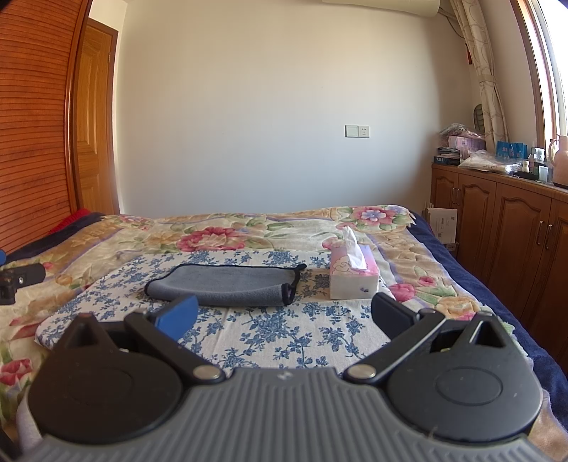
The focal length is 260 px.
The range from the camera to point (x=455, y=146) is 1.38 metres.
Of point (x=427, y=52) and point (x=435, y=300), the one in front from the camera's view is point (x=435, y=300).
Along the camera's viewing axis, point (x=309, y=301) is 0.47 metres out.
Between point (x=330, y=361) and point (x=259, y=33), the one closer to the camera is point (x=330, y=361).
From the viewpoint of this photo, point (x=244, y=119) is 1.69 metres away.
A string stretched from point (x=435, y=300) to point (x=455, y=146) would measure 1.40 metres.
